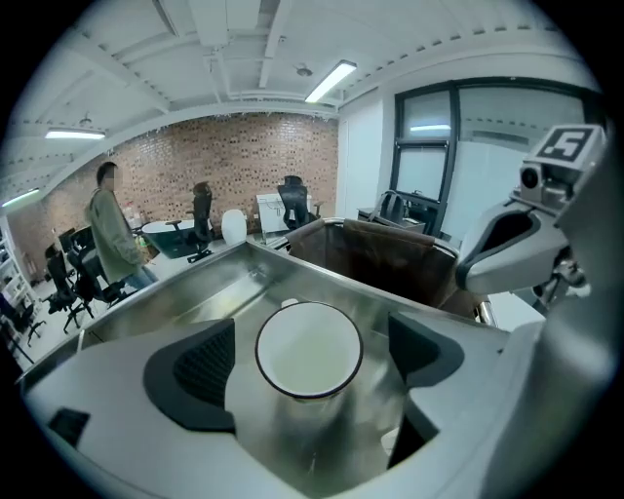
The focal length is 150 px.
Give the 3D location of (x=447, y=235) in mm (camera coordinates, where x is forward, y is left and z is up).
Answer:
(1670, -1854, 182)

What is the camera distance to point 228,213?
2552 mm

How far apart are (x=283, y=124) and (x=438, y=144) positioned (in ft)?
9.015

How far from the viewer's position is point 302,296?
10.81 inches

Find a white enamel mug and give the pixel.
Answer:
(309,350)

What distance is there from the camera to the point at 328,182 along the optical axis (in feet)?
11.168

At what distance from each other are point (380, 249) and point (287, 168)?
305.9 centimetres

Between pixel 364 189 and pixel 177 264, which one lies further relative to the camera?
pixel 364 189

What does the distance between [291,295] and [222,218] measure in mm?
2881

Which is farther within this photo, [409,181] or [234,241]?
[234,241]

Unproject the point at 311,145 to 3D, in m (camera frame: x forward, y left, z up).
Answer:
(2.852, 0.081, 2.250)

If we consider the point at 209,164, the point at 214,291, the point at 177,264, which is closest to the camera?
the point at 214,291

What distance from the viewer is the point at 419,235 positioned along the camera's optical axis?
371 mm

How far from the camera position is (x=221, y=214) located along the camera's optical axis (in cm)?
272.4

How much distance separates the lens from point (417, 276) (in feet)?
1.335

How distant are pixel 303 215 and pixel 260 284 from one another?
1955 millimetres

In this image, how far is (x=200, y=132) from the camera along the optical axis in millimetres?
1878

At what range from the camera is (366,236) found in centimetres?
46.2
